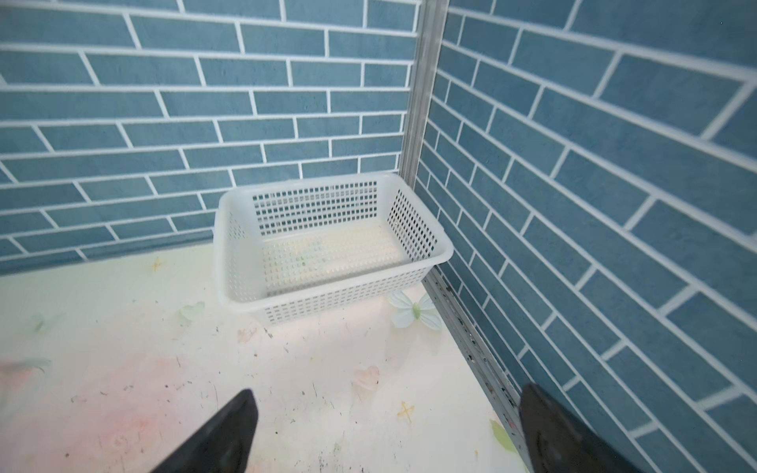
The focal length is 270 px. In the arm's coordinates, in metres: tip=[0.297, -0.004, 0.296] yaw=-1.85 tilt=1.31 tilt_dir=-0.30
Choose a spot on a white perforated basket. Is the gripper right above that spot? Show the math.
White perforated basket: at (327, 302)
Where the gripper would land: below the image
Offset right in the image ≈ -0.059 m
Offset up in the image ≈ 0.213 m
Image right, in the arm's axes = (cos(yaw), sin(yaw)) = (cos(-1.85), sin(-1.85)) = (-0.276, -0.961)
Image up, in the arm's axes = (-sin(yaw), cos(yaw)) = (0.961, -0.276)
Move = offset right × image right + offset up × image up = -0.059 × (-0.276, -0.961) + 0.213 × (0.961, -0.276) = (0.221, -0.002) m
New position = tip + move = (0.297, -0.004) + (0.221, -0.002) = (0.518, -0.006) m
Distance to move = √(0.221² + (-0.002)²) = 0.221 m
Lined up (within 0.02 m)? 0.221 ≥ 0.02, so no
